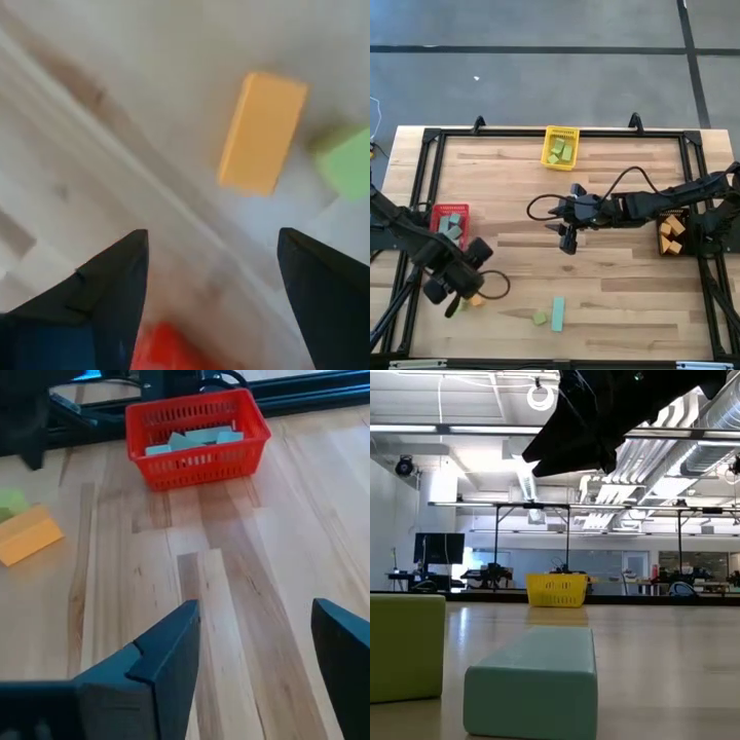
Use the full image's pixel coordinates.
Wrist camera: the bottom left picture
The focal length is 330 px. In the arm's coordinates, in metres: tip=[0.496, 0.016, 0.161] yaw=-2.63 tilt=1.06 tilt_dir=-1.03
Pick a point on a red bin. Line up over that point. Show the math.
Red bin: pixel (196, 437)
Spot straight below the gripper: (256, 733)
Offset right in the image: about -0.061 m
Offset up in the image: about 0.343 m
Image right, in the arm's axes = (cos(yaw), sin(yaw)) = (cos(-2.63), sin(-2.63)) = (-0.872, -0.490)
Image up, in the arm's axes = (-sin(yaw), cos(yaw)) = (0.490, -0.872)
Move = offset right * image right + offset up * image up = -0.061 * (-0.872, -0.490) + 0.343 * (0.490, -0.872) = (0.221, -0.269) m
New position = tip + move = (0.496, 0.016) + (0.221, -0.269) = (0.717, -0.253) m
Distance to move = sqrt(0.221^2 + (-0.269)^2) = 0.348 m
Lined up before moving (within 0.02 m)? 0.348 >= 0.02, so no
